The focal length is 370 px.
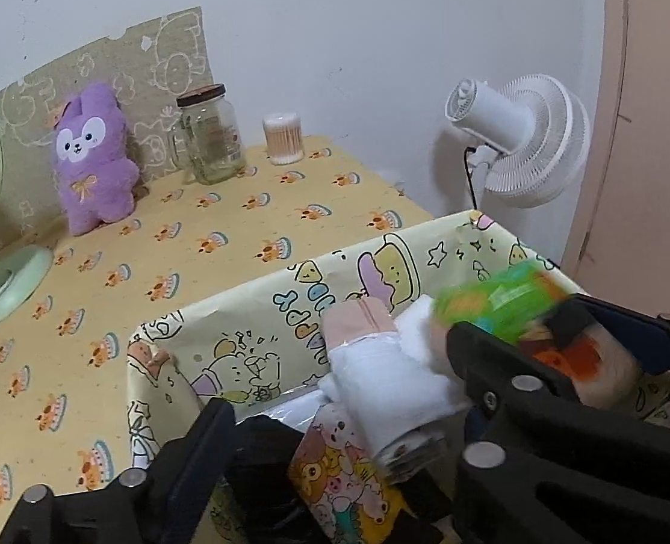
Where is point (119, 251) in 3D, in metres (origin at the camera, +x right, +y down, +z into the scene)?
(-0.271, -0.031, 0.411)

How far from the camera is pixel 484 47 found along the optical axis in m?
0.68

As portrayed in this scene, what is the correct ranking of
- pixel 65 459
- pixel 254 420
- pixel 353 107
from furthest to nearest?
pixel 353 107
pixel 65 459
pixel 254 420

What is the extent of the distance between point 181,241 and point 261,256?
0.12 metres

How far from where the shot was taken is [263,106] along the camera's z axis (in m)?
0.60

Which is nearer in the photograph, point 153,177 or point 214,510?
point 214,510

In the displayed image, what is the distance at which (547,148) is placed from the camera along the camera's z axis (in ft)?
1.82

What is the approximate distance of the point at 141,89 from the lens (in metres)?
0.49

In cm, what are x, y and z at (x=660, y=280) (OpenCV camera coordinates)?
(97.4, -0.4, 79.4)

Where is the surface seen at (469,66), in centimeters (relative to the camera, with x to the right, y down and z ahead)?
(29.1, -46.4, 69.4)

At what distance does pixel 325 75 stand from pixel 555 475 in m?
0.69

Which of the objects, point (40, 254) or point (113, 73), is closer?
point (40, 254)

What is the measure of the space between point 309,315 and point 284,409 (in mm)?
66

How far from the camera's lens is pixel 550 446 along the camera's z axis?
2.35 inches

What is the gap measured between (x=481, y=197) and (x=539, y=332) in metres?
0.65

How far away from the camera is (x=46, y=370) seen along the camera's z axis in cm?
26.7

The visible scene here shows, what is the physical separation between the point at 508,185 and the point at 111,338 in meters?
0.67

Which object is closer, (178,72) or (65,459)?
(65,459)

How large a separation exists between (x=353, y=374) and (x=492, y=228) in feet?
0.36

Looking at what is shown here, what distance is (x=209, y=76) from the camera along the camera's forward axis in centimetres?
53.2

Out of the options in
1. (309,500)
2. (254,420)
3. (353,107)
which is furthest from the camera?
(353,107)

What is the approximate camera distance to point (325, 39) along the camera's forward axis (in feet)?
1.86

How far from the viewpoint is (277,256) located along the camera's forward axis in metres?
0.35
